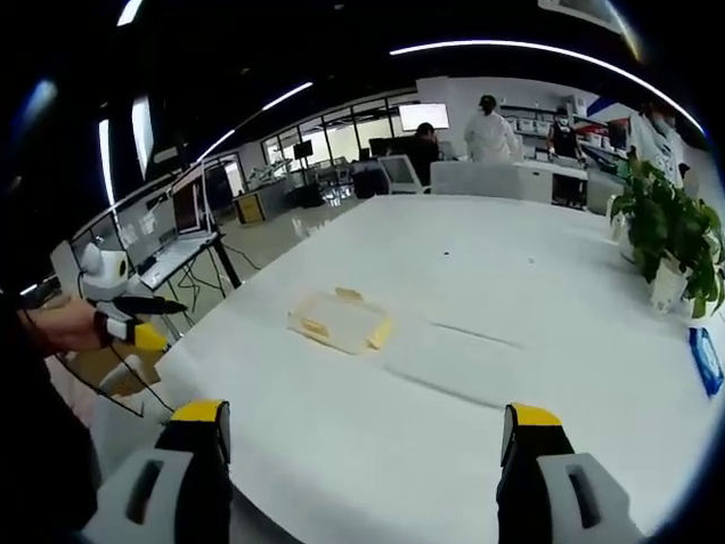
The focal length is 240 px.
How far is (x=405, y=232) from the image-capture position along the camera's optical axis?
71.5 cm

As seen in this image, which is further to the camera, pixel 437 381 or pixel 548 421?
pixel 437 381

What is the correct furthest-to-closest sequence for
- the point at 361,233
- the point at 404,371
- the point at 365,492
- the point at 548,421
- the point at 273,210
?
the point at 273,210 > the point at 361,233 > the point at 404,371 > the point at 365,492 > the point at 548,421

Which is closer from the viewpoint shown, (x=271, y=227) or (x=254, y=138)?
(x=271, y=227)

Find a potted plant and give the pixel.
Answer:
(670, 230)

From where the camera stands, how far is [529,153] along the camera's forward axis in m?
3.14

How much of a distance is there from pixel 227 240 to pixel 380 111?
4108 mm

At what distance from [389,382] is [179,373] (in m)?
0.42

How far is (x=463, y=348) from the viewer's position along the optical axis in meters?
0.31

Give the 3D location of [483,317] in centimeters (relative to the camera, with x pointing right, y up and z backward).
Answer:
(19.6, -7.1, -34.8)

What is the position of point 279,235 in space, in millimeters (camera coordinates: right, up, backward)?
(-1206, 545, -3350)

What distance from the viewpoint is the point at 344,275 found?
55.4cm

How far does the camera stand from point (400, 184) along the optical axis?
85.27 inches

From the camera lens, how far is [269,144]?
5.13 m

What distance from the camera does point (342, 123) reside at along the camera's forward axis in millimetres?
4712

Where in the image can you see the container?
(340,321)

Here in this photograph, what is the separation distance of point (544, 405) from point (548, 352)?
3.50 inches

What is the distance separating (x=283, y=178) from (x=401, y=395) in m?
5.05

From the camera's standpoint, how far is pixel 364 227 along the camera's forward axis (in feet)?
2.69
